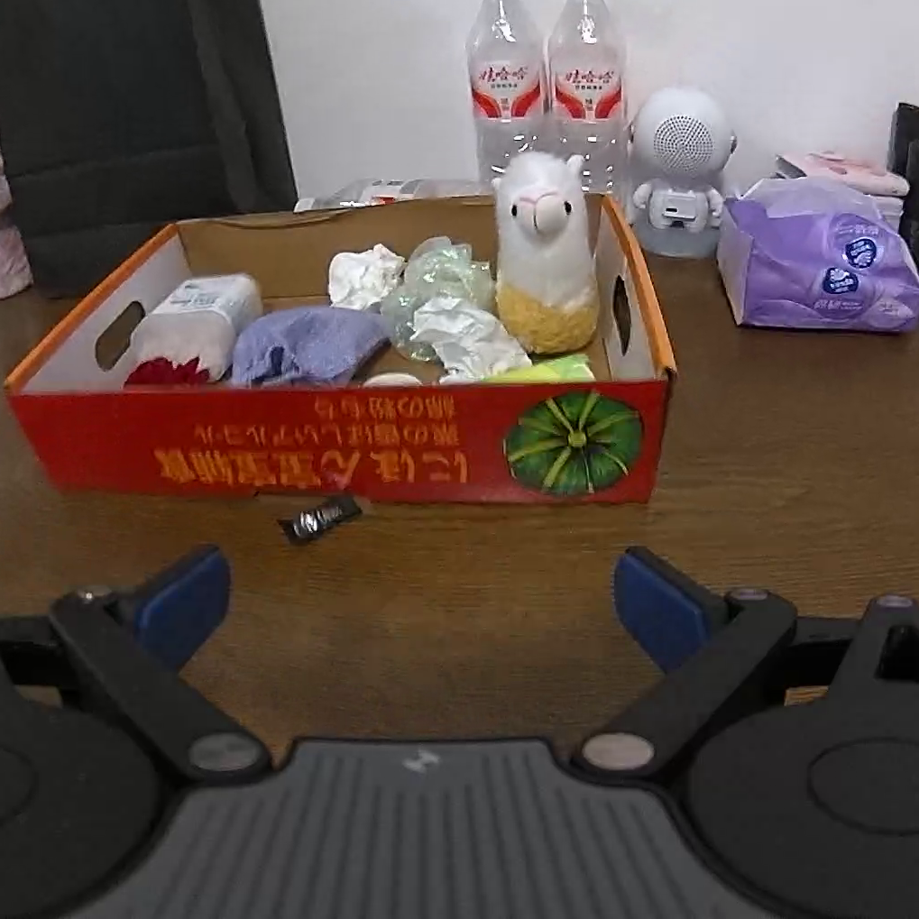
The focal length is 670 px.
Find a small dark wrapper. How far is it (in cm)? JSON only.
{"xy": [330, 513], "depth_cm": 29.8}
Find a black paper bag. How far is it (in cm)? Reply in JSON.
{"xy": [130, 66], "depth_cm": 43.9}
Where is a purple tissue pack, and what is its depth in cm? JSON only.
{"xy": [811, 252], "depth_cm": 37.2}
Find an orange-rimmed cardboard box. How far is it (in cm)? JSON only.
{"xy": [560, 440], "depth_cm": 27.0}
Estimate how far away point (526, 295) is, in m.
0.358
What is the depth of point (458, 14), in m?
0.486
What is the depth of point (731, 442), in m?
0.313
